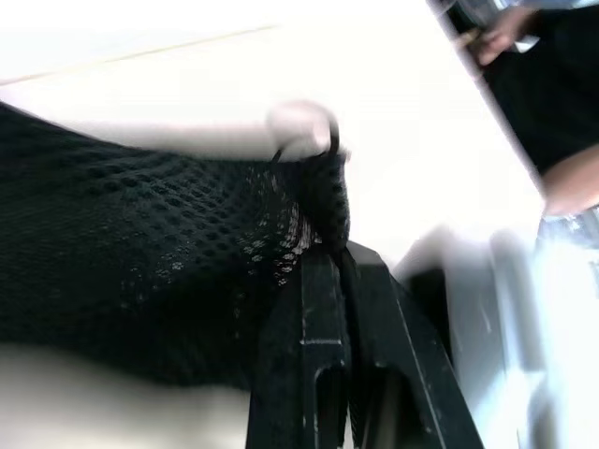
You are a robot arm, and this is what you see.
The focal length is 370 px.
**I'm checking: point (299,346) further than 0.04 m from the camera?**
Yes

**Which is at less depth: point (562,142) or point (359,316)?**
Point (359,316)

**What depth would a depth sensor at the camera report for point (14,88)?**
~0.143 m

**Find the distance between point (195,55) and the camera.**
~0.218 m

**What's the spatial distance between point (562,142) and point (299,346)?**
~0.963 m

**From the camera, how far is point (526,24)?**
~0.865 m

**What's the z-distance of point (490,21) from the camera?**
~0.859 m

